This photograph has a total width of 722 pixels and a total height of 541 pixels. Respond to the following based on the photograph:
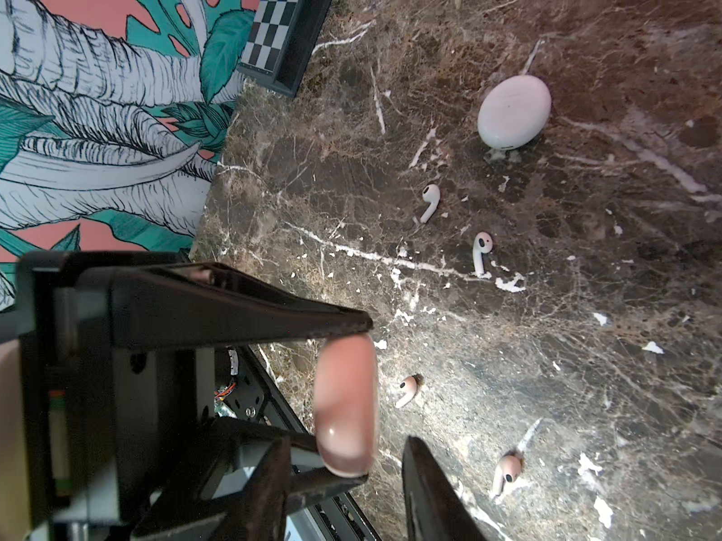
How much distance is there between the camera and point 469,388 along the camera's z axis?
25.0 cm

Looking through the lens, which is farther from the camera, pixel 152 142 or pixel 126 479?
pixel 152 142

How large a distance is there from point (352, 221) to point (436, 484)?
294 mm

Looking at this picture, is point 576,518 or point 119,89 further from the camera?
point 119,89

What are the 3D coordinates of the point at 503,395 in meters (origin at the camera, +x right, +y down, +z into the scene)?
(0.107, 0.089, 0.234)

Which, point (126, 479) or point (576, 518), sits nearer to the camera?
point (126, 479)

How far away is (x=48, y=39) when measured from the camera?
403 mm

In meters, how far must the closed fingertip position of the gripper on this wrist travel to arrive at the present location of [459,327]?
0.190

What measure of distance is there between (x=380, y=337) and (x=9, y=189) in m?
0.595

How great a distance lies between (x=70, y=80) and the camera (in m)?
0.432

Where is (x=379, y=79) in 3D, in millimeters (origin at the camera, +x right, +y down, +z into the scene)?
(19, -200, 348)

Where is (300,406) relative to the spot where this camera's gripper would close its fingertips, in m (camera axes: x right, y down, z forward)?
(-0.069, 0.104, 0.272)

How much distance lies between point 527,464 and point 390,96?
338 millimetres

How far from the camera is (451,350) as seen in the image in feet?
0.860

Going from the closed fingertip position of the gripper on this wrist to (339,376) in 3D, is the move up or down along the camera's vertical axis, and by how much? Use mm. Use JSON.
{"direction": "up", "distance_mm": 20}

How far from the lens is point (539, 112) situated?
0.229m

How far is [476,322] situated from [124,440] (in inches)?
9.25

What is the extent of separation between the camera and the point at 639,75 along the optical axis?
211 mm

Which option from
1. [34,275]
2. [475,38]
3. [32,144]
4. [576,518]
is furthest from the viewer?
[32,144]

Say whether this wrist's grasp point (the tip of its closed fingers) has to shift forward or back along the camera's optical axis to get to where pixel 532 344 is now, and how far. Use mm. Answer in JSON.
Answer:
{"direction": "forward", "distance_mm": 135}

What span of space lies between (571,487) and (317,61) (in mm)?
498

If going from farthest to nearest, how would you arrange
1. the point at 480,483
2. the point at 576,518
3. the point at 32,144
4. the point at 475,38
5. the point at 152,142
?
the point at 152,142 → the point at 32,144 → the point at 475,38 → the point at 480,483 → the point at 576,518

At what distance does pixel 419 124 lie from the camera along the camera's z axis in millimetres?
308

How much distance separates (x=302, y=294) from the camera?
1.263 feet

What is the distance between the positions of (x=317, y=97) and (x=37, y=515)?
43.8 centimetres

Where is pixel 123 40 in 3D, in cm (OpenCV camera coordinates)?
(-36.6, -33.0, 45.4)

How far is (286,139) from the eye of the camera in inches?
17.52
